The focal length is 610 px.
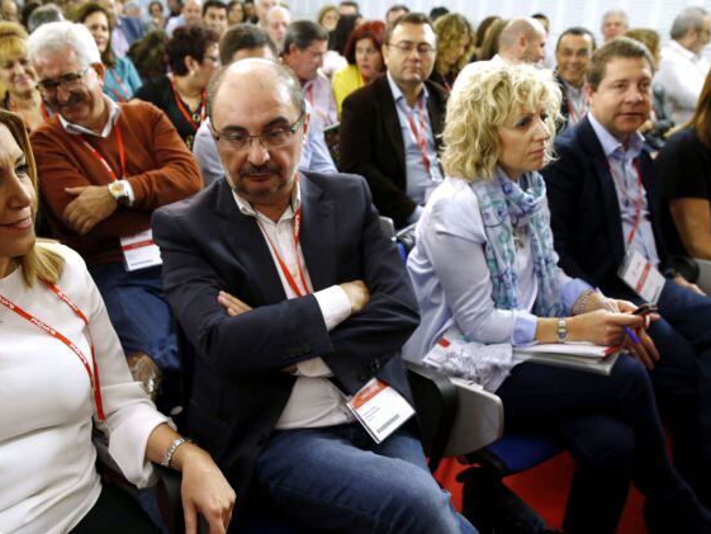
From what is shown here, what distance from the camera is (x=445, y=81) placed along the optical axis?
4.37 m

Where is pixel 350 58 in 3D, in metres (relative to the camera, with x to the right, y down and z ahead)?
(-0.05, -1.72, 5.02)

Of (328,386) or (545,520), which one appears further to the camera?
(545,520)

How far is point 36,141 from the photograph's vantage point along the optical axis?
7.19 feet

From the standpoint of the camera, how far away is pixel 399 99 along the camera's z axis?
354 cm

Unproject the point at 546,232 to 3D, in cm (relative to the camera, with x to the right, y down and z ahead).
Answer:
(66, -12, 217)

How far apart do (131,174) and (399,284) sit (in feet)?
4.36

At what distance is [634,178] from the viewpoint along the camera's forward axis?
2633 millimetres

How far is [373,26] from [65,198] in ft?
10.9

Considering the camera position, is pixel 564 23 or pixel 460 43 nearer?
pixel 460 43

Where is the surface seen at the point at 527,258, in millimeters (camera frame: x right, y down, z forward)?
(582, -30, 2109)

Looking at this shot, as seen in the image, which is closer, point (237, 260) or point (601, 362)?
point (237, 260)

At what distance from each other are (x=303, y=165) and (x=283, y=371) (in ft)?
6.26

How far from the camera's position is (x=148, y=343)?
6.70 feet

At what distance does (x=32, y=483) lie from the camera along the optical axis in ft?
4.04

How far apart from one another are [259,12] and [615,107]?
5.80 meters

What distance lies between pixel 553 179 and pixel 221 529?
1.85 meters

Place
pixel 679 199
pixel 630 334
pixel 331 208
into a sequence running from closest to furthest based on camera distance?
pixel 331 208, pixel 630 334, pixel 679 199

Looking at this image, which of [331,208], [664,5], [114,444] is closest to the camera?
[114,444]

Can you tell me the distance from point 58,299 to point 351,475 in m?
0.78

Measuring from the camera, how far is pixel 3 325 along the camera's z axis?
1239 mm

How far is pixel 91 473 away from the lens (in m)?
1.37

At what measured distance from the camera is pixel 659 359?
239 cm
